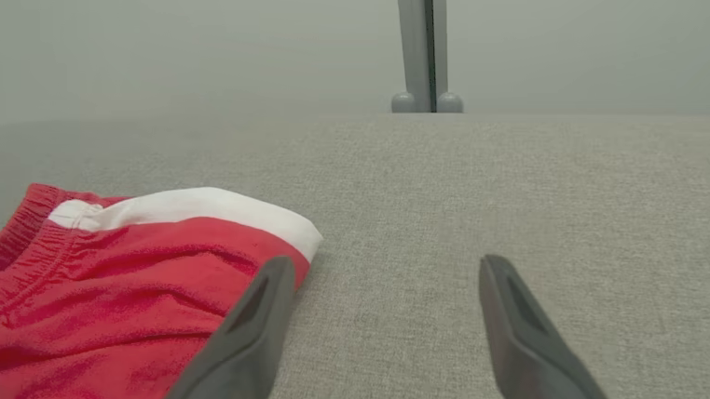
(1) how far is it the spot at pixel (580, 167) to the spot at pixel (448, 209)
(in mm)
Solution: 100 mm
(2) I need the actual distance from the spot at pixel (391, 385) to the spot at pixel (561, 147), not the on-screen one. (in mm)
Solution: 223 mm
(3) checking depth order, the spot at pixel (110, 129) or the spot at pixel (424, 218) nearer the camera?
Solution: the spot at pixel (424, 218)
(4) How far back from the lens is the spot at pixel (391, 385)? (in mm)
Solution: 187 mm
